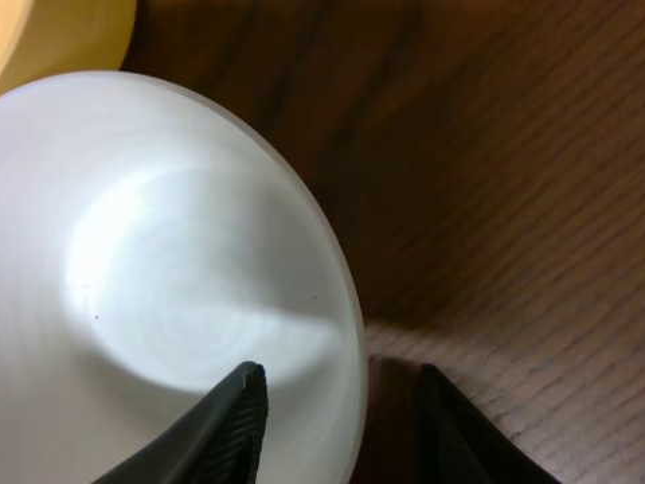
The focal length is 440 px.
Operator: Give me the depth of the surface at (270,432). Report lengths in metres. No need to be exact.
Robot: 0.13 metres
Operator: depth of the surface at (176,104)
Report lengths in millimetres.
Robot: 91 millimetres
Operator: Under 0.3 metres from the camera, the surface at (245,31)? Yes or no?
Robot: Yes
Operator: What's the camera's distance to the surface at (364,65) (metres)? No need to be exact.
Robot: 0.12 metres
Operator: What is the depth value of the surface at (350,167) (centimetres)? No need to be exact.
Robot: 12 centimetres
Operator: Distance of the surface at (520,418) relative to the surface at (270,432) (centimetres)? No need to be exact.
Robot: 7 centimetres
